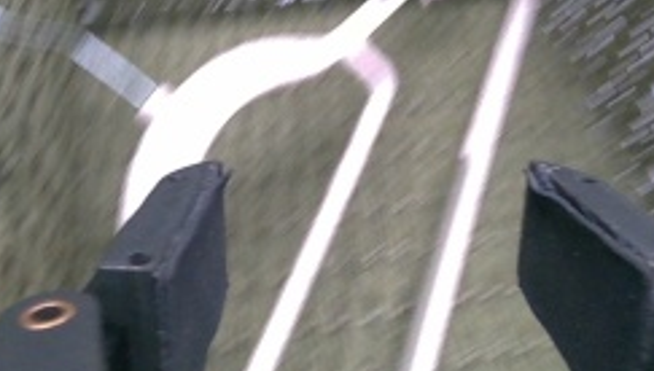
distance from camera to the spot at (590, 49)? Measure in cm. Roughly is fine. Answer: 29 centimetres or so.
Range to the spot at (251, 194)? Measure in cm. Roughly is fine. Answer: About 26 centimetres.
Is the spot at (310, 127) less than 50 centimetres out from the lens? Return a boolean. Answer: True
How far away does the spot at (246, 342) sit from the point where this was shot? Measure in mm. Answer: I'd say 224 millimetres.
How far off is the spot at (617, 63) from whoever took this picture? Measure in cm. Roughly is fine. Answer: 27 centimetres or so.
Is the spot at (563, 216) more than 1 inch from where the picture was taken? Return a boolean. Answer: True
